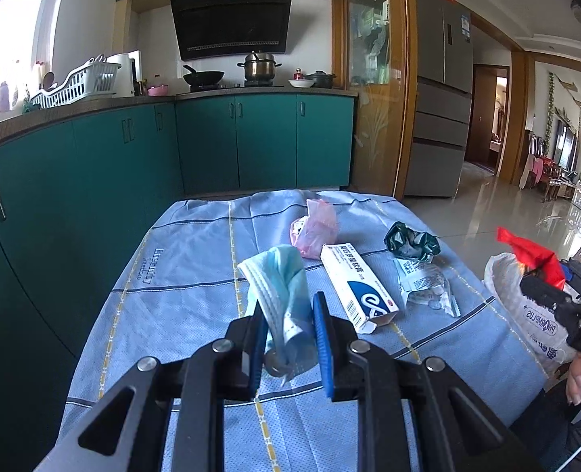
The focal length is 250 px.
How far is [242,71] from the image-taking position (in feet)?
5.609

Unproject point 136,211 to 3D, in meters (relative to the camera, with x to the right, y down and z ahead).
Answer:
(-0.678, -0.109, 0.940)

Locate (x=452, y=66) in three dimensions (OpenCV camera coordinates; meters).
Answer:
(1.264, -1.331, 1.286)

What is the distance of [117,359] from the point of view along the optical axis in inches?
7.33

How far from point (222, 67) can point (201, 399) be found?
2.245m

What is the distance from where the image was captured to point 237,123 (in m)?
1.541

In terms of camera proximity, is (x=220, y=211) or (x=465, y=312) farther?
(x=220, y=211)

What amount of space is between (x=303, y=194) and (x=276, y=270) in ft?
1.337

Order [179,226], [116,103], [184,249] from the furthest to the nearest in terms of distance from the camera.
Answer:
[116,103] > [179,226] > [184,249]

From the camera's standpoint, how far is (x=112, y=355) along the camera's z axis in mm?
188

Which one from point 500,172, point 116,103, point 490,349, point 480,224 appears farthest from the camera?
point 500,172

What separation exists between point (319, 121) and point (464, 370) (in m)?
1.724

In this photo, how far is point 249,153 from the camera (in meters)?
1.662

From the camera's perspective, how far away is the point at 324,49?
68.45 inches

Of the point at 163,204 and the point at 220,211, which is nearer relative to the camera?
the point at 220,211

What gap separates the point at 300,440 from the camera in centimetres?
14.2

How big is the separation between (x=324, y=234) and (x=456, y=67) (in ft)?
6.808

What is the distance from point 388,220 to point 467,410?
43.6cm

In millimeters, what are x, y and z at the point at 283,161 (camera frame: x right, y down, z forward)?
(-54, -533, 1734)

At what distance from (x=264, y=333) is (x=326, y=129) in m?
1.775

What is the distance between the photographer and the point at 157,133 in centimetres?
115.4

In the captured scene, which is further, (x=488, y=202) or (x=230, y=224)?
(x=488, y=202)

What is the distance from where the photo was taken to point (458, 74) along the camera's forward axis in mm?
1319
